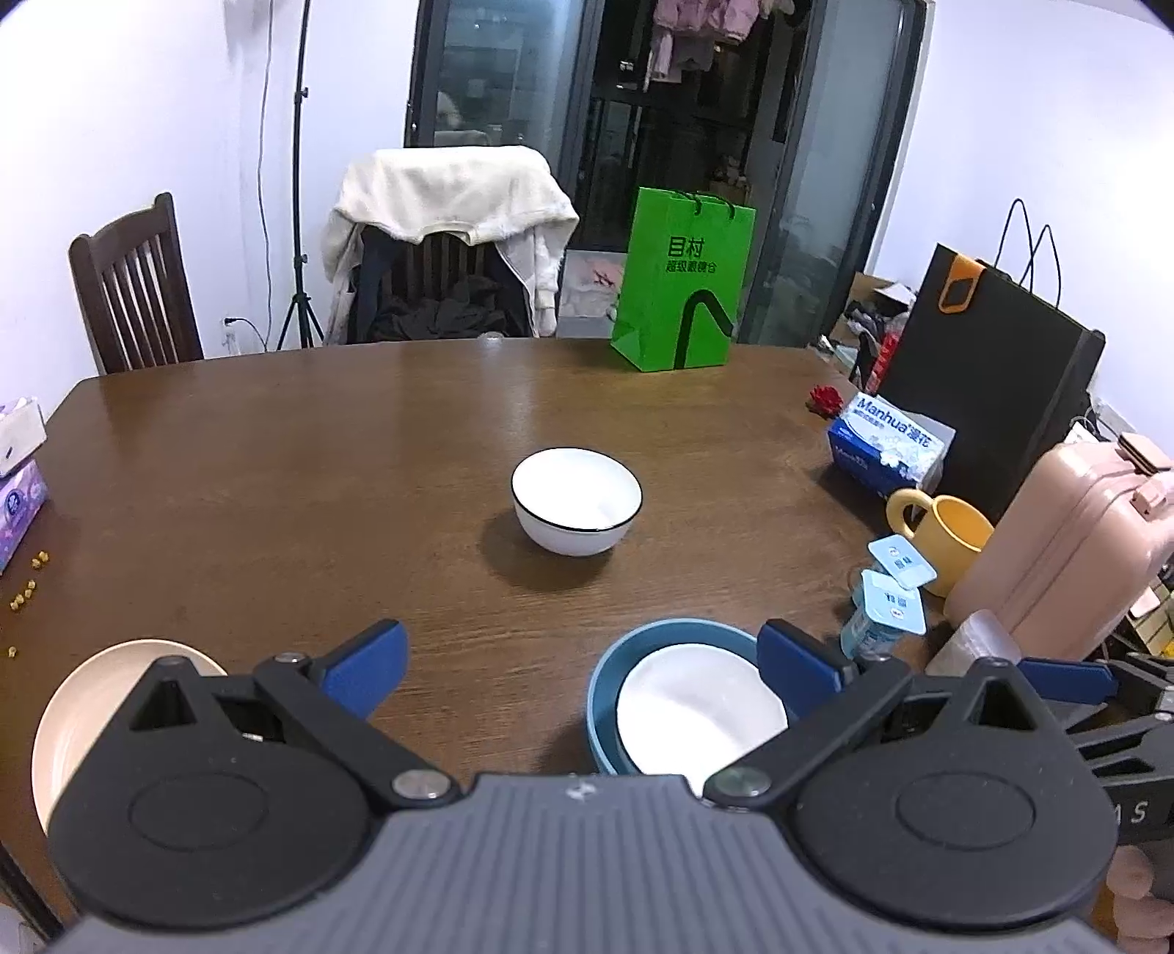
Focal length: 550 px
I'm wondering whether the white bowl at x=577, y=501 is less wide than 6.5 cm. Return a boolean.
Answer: false
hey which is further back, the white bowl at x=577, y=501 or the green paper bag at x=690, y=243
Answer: green paper bag
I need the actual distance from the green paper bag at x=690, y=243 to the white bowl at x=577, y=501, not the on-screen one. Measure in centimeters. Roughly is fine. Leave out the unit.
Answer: 44
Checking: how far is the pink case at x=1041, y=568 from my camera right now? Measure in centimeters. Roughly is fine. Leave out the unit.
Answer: 34
